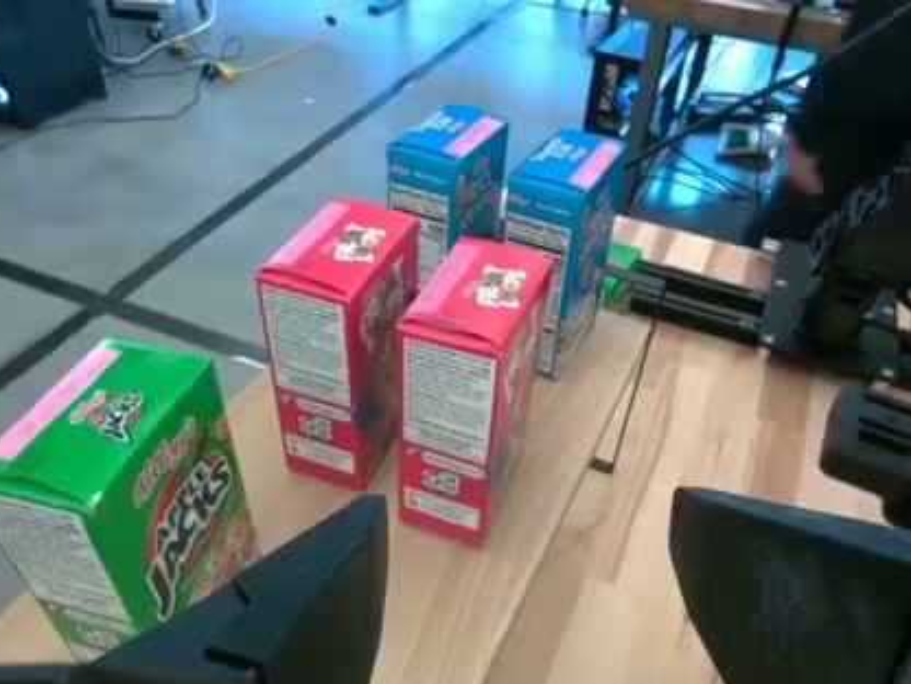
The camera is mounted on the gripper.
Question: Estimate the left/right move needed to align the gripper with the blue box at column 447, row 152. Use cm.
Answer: left 1.9

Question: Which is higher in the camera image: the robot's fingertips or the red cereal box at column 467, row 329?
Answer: the red cereal box at column 467, row 329

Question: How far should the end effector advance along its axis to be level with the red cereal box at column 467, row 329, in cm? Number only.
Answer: 16.2

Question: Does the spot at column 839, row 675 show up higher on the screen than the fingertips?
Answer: no

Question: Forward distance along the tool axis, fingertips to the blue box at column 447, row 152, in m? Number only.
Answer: 0.301

